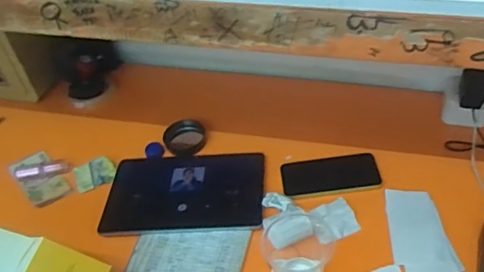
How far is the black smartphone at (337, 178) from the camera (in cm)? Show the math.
Edge pixels: (281, 182), (379, 169)
Actual size across the view ≈ 16.1 cm
Size in pixels = √((379 - 281)² + (182 - 169)²) = 99 px
Focal length ≈ 470 px
Depth = focal length · actual size / size in pixels = 470 · 16.1 / 99 = 76.4 cm
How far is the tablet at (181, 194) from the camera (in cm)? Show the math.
Edge pixels: (107, 198), (264, 189)
Actual size across the view ≈ 25.3 cm
Size in pixels = √((264 - 107)² + (198 - 189)²) = 157 px
Depth = focal length · actual size / size in pixels = 470 · 25.3 / 157 = 75.7 cm
